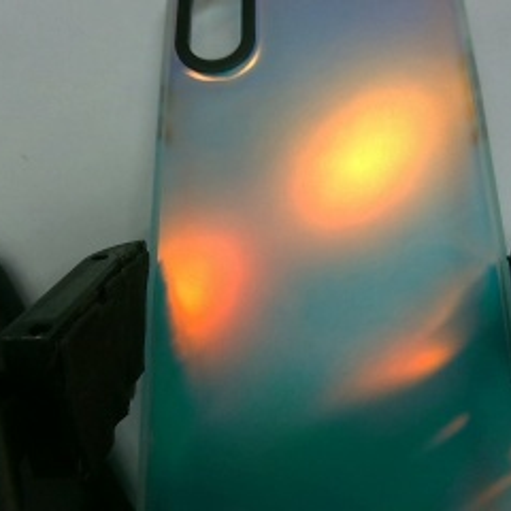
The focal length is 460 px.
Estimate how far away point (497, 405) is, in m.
0.086
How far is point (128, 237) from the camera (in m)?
0.102
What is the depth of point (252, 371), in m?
0.090
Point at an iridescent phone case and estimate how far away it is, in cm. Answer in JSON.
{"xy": [331, 403], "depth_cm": 8.8}
